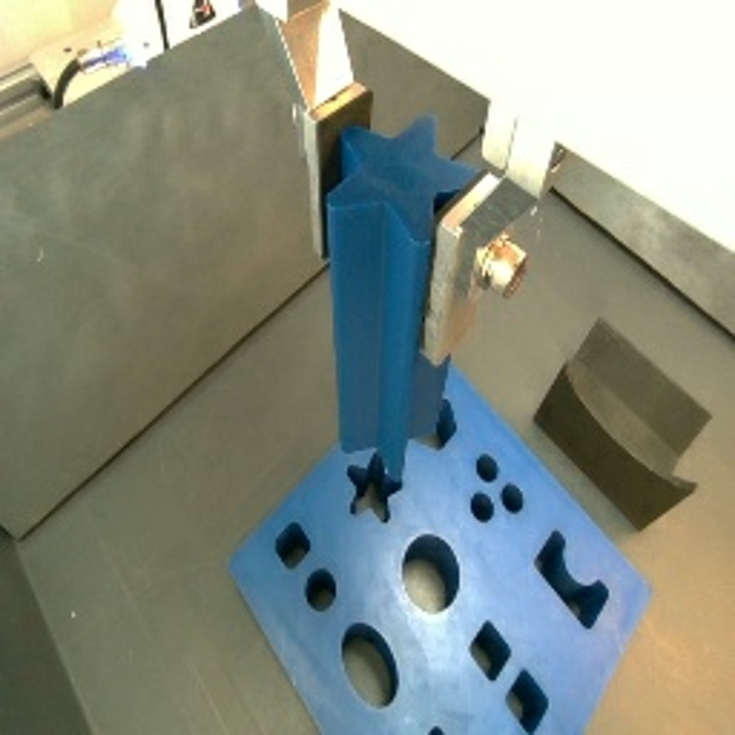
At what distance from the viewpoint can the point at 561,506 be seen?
1.180 feet

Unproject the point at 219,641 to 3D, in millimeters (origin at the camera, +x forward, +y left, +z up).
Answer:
(355, 110, -161)

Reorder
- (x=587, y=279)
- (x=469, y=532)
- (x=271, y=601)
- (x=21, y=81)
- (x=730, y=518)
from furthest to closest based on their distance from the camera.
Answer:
(x=21, y=81), (x=587, y=279), (x=730, y=518), (x=469, y=532), (x=271, y=601)

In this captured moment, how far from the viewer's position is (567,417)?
41.1 centimetres

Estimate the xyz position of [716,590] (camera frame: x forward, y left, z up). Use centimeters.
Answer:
(38.5, -30.9, -14.2)

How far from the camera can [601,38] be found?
0.07m

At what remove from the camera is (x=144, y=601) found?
365mm

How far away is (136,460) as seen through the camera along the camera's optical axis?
16.33 inches

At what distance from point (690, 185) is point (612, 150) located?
0.01m

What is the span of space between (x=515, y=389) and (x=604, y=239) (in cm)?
22.2

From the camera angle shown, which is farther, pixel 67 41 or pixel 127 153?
pixel 67 41

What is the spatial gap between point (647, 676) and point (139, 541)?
0.43 m

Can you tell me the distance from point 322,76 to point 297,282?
376 millimetres

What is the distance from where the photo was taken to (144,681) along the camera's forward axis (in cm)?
34.1

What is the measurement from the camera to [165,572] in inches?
14.76

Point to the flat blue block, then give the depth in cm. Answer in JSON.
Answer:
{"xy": [546, 647], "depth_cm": 31.5}

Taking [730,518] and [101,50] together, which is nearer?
[730,518]

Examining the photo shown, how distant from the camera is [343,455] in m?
0.37
